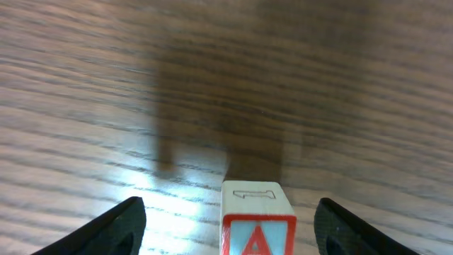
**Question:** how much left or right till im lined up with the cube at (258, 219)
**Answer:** 13 millimeters to the right

